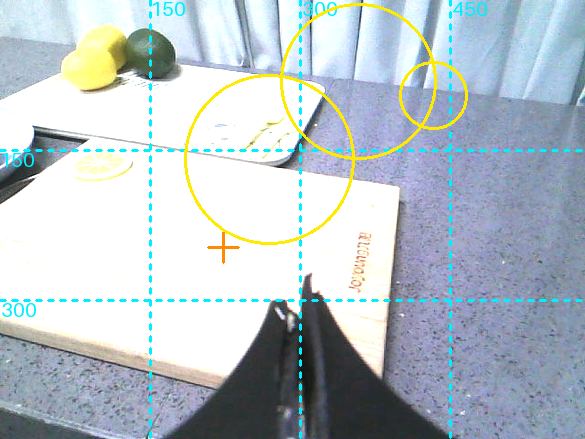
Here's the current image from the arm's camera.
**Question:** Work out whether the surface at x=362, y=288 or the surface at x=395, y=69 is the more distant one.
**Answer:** The surface at x=395, y=69.

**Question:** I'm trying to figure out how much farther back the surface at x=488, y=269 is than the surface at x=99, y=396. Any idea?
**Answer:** ~10.7 cm.

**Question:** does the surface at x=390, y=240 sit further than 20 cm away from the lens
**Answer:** Yes.

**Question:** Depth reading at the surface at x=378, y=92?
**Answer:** ~70.5 cm.

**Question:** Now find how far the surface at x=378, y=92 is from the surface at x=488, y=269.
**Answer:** ~41.0 cm.

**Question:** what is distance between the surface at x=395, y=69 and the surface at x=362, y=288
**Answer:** ~52.9 cm.

